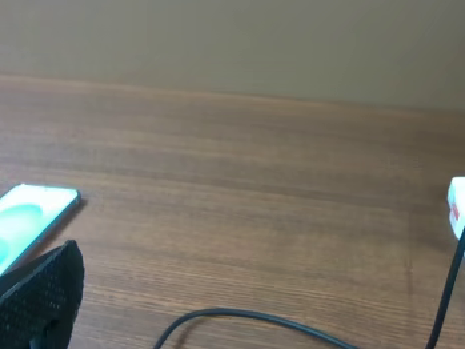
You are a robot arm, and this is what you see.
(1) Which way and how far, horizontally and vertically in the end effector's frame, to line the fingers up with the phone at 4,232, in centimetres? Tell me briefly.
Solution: Shift 23.7 centimetres to the left and 16.5 centimetres down.
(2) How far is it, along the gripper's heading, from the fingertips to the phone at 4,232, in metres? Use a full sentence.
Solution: For the fingertips to be even with the phone at 4,232, the arm must advance 0.204 metres.
